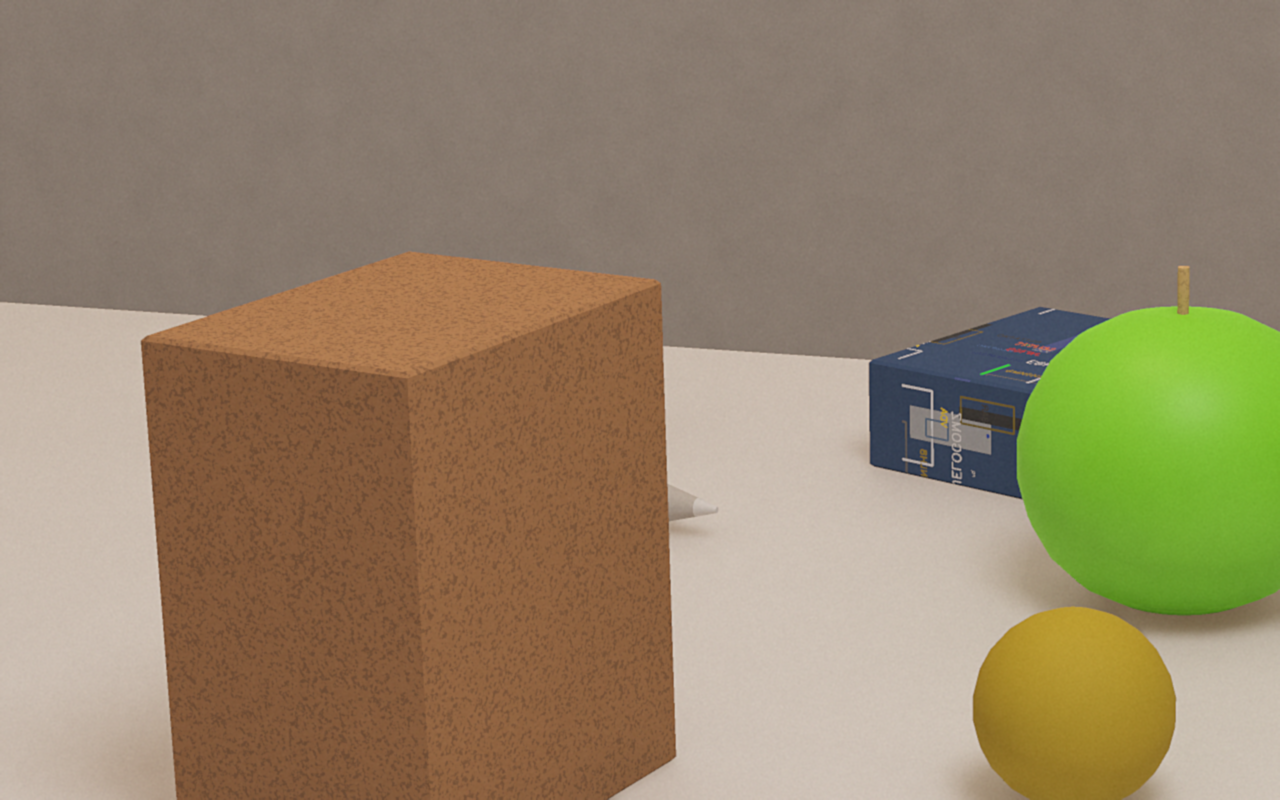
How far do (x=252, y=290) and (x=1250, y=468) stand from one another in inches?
147.69

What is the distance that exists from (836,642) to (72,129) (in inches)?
151.35

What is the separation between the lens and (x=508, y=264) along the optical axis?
0.58 m

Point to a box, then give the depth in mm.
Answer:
(416, 536), 508 mm

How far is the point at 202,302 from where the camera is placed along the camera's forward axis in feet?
14.28

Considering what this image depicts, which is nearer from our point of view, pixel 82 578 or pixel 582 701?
pixel 582 701

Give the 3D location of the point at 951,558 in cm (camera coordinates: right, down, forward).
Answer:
(7.2, 3.7, 70.1)

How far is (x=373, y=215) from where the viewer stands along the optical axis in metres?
4.20

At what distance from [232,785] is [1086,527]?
0.20 metres

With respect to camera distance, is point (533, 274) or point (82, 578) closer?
point (533, 274)

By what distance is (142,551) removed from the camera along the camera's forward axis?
0.73m

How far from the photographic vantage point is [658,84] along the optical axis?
3.96 metres

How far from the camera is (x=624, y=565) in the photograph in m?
0.56

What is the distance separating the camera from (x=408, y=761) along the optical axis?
521mm

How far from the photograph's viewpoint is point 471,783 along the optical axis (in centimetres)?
53.0

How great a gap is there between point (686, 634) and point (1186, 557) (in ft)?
0.35

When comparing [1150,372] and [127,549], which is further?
[127,549]

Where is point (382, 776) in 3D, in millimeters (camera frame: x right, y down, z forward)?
(-45, 65, 525)
